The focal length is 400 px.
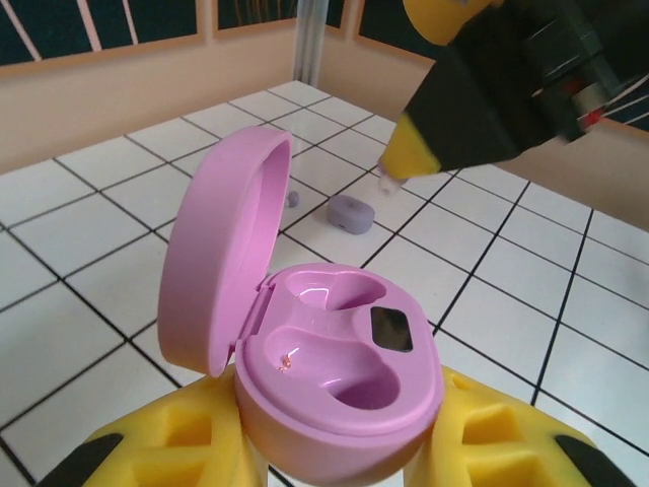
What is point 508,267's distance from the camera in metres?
0.48

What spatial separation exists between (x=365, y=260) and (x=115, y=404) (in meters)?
0.28

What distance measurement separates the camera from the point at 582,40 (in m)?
0.14

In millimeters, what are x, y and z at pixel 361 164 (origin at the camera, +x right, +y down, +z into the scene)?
(59, -123, 610)

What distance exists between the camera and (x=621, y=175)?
0.63 metres

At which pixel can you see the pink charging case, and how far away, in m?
(345,390), 0.076 m

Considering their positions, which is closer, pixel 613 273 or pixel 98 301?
pixel 98 301

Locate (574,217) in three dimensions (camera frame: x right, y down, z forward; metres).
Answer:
(0.374, -0.042, 0.590)

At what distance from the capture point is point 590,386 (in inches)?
14.48

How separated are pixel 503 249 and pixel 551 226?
0.11 metres

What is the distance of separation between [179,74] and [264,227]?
0.61 meters

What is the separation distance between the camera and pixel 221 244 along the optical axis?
0.202 ft

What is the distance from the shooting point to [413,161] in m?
0.20

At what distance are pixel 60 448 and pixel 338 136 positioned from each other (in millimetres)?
551

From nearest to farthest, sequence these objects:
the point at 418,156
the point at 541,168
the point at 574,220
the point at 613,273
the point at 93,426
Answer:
the point at 418,156
the point at 93,426
the point at 613,273
the point at 574,220
the point at 541,168

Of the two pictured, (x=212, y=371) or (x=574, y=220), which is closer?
(x=212, y=371)

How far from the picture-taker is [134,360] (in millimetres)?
321

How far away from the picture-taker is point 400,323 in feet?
0.29
